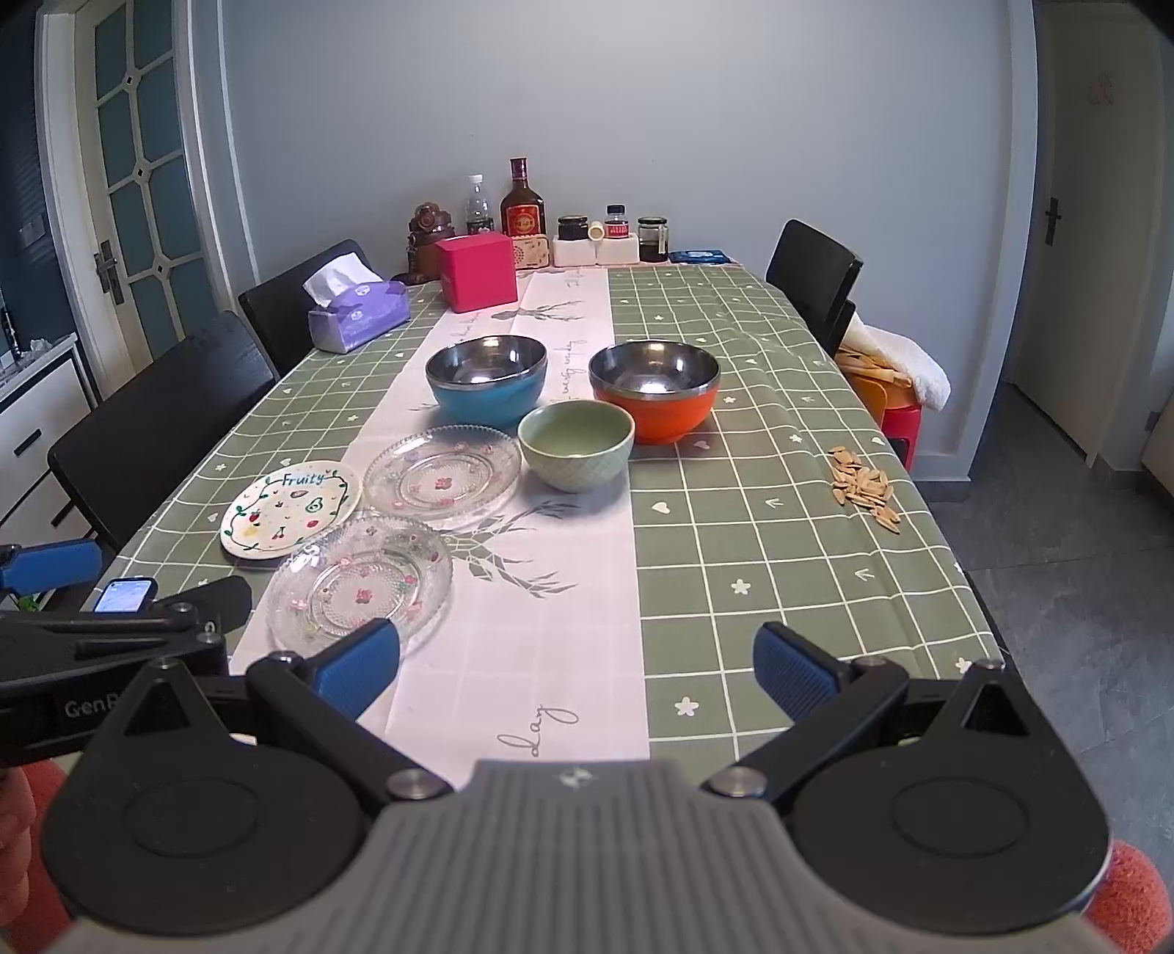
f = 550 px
(1) Is a left pan the correct fix for the white painted plate near (291, 505) being off-centre?
Solution: yes
(2) Which vertical edge of the picture, left or right, is nearest to the white painted plate near (291, 505)?
Solution: left
